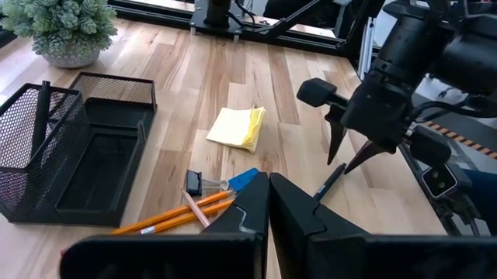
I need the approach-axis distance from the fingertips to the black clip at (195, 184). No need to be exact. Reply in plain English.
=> About 18 cm along the axis.
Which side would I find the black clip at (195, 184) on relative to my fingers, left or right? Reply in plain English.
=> Pretty sure it's left.
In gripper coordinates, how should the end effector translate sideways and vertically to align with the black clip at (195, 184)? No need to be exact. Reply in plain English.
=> Move the gripper 8 cm left and 10 cm down.
